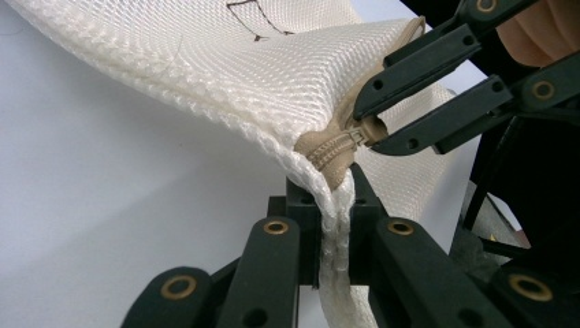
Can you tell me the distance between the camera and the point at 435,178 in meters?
0.201

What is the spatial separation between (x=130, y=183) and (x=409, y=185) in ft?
0.493

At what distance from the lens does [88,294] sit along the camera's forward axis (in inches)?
3.59

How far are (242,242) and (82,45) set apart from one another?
0.091 meters

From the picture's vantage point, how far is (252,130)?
3.22 inches

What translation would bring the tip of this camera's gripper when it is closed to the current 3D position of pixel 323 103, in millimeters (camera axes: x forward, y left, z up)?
(-24, 0, 26)

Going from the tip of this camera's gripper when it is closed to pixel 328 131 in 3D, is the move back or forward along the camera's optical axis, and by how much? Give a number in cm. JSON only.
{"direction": "back", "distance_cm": 2.9}

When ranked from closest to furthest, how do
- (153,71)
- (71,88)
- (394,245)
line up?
(394,245) → (153,71) → (71,88)

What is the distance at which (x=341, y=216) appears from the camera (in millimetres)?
75

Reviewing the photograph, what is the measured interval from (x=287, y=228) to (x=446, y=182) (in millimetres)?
179

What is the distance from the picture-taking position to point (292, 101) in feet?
0.293

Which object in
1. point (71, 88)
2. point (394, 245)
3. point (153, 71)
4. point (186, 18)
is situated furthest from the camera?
point (186, 18)

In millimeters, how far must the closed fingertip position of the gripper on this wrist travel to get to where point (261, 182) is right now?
33

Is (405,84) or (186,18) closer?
(405,84)

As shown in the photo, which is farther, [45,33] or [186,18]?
[186,18]

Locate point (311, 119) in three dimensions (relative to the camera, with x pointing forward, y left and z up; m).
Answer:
(0.084, -0.006, 0.013)

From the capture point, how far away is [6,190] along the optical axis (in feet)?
0.315

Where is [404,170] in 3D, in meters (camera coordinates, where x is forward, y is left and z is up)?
(0.185, -0.071, -0.004)

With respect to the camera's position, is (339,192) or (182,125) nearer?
(339,192)

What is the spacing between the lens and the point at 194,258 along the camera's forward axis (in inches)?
4.37

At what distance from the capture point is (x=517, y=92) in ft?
0.266

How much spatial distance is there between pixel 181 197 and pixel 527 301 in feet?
0.366

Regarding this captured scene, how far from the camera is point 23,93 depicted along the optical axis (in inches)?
4.55

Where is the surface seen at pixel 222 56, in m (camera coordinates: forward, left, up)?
(0.166, 0.038, 0.060)

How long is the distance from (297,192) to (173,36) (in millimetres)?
129

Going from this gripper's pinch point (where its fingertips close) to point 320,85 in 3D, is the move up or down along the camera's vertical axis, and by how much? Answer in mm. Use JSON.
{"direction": "up", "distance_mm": 32}
